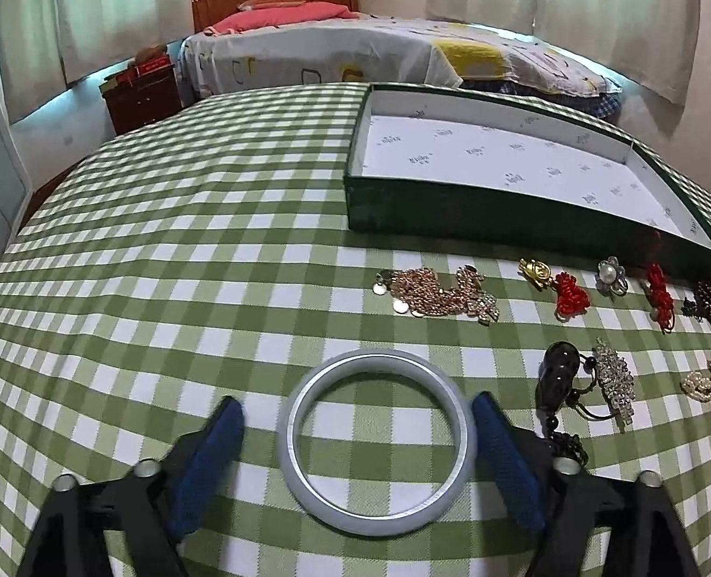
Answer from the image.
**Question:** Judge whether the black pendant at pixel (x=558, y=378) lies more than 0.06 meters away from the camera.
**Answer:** Yes.

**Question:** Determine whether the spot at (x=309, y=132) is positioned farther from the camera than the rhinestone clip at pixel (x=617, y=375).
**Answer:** Yes.

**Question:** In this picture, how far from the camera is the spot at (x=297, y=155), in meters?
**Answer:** 0.255 meters.

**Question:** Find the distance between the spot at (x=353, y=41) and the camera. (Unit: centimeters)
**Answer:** 59.7 centimeters.

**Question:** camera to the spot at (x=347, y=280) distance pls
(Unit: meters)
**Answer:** 0.160 meters.

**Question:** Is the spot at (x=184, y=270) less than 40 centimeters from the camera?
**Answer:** Yes.

